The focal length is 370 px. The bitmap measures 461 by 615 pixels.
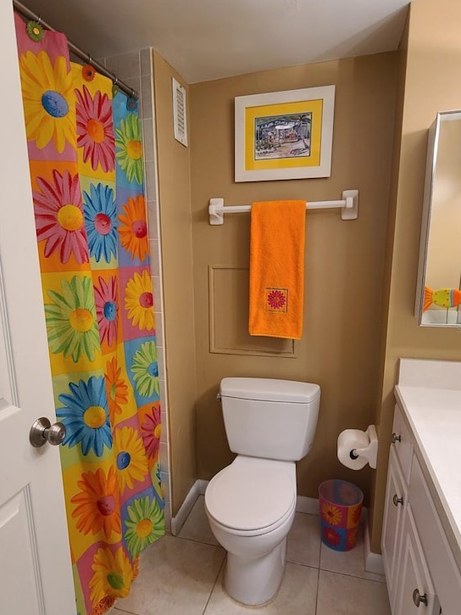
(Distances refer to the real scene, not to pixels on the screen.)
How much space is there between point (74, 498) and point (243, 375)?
3.24 ft

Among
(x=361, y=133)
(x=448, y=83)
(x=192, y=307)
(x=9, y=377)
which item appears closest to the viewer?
(x=9, y=377)

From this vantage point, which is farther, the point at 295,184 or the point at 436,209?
the point at 295,184

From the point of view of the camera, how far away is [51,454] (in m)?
0.88

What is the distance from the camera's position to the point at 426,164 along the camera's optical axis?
1327 millimetres

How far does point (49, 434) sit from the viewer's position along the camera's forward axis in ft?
2.73

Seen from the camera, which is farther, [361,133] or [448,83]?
[361,133]

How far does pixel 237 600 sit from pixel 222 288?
138cm

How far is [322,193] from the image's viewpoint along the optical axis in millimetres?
1730

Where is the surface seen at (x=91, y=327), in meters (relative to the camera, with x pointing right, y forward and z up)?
(-0.45, 1.17, -0.07)

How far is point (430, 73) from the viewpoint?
1.30 metres

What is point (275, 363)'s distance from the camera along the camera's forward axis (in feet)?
6.17

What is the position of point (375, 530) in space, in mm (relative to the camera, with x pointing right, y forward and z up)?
(633, 1541, -974)

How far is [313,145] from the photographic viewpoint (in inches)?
66.8

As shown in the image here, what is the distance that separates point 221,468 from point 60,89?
188 centimetres

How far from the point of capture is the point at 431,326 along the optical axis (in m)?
1.35

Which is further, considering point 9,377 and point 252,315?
point 252,315

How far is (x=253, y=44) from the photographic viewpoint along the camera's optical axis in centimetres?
152

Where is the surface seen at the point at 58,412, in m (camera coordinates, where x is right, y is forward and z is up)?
(-0.56, 1.16, -0.34)

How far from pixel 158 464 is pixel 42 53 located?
162 cm

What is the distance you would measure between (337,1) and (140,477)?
1.90 metres

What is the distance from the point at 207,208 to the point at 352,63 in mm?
876

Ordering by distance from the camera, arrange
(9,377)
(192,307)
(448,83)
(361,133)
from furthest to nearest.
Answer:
(192,307), (361,133), (448,83), (9,377)
